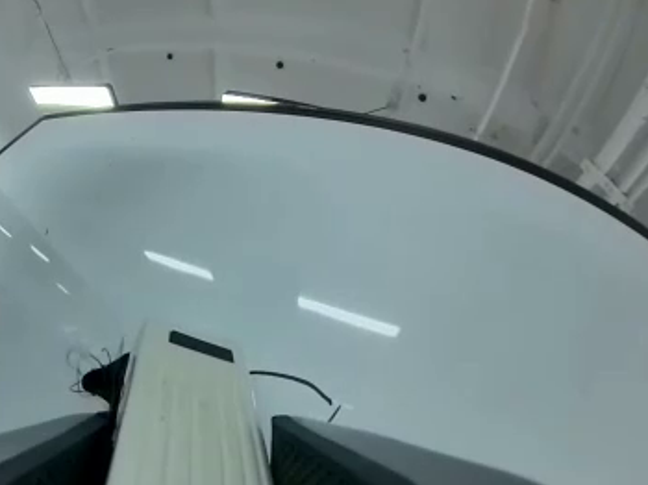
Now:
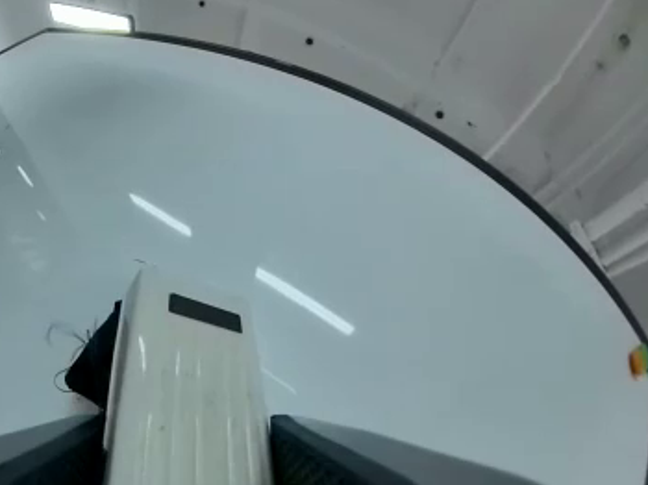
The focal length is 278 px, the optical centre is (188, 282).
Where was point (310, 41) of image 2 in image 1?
[280, 64]
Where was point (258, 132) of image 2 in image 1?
[323, 196]
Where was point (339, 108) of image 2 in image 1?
[382, 146]
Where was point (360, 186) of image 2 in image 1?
[439, 232]
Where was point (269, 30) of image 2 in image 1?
[239, 64]
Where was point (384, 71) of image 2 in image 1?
[358, 72]
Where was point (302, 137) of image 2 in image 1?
[367, 192]
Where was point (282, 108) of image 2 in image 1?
[331, 161]
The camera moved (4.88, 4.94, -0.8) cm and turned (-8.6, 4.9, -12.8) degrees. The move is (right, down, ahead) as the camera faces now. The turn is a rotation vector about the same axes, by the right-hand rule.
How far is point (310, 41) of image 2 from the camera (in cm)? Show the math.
Same point in image 1: (280, 64)
Lens distortion: too large to triangulate
Estimated depth ≈ 168.2 cm
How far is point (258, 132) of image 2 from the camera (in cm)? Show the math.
Same point in image 1: (323, 196)
Lens distortion: too large to triangulate
Estimated depth ≈ 21.4 cm
